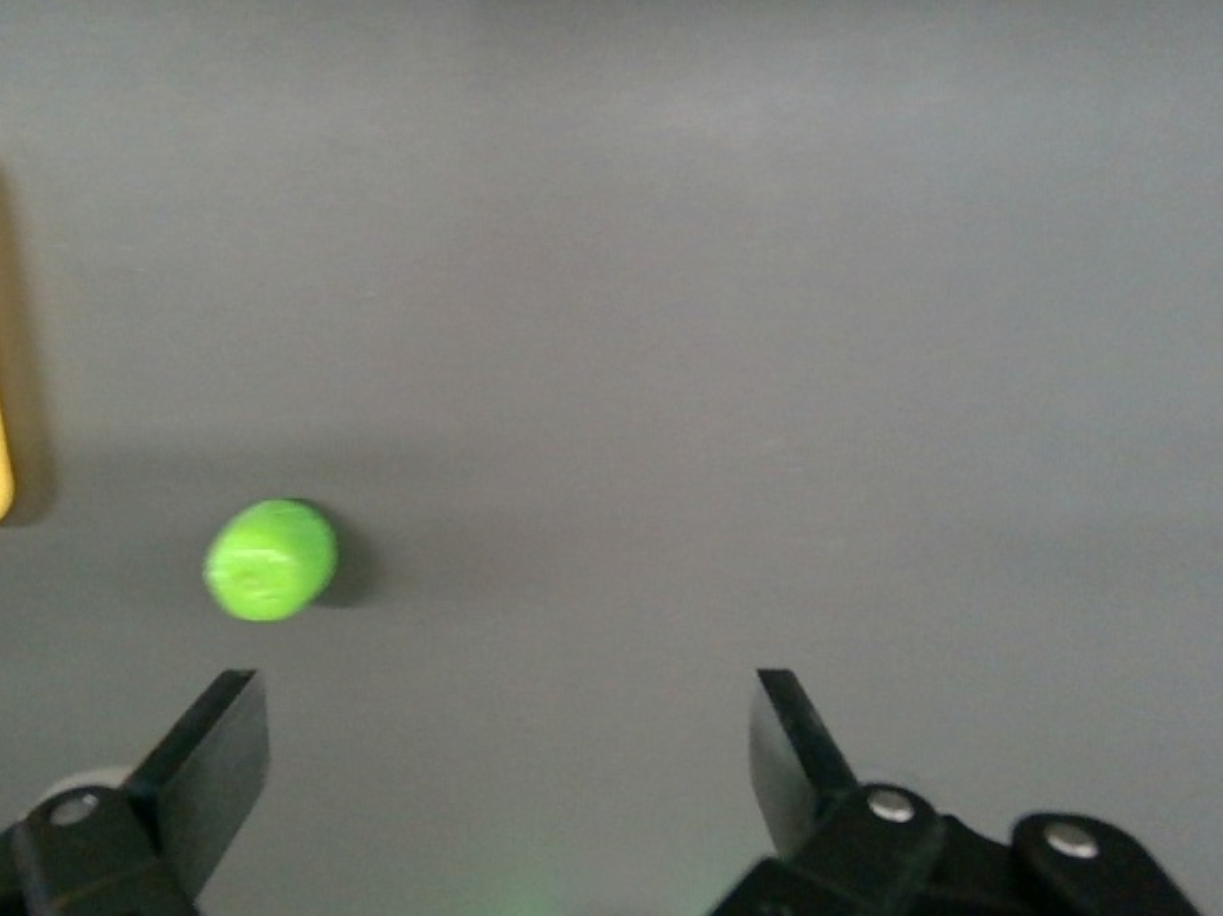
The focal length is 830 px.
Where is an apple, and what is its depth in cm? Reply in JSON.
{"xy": [271, 561], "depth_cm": 52.6}
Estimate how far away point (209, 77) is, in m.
0.52
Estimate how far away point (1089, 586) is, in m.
0.59
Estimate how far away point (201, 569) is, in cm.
59.8
